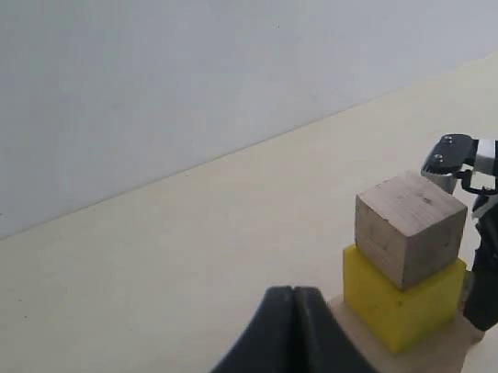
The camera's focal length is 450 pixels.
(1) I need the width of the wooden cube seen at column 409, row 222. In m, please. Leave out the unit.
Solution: 0.072
